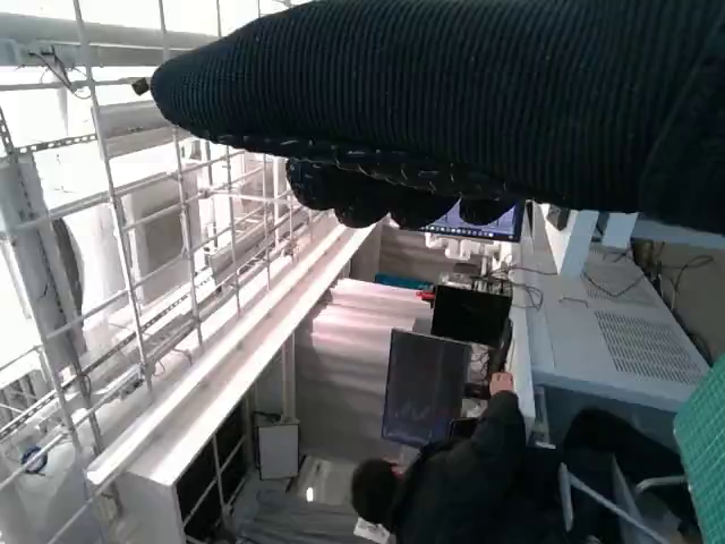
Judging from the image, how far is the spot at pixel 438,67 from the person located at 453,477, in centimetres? 125.1 cm.
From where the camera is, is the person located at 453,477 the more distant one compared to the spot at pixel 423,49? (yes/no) Yes.
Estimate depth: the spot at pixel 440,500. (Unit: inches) 45.2 in.
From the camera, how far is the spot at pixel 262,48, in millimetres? 70 mm.
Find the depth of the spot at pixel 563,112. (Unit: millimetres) 56 mm.
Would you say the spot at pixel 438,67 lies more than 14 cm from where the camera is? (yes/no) No.
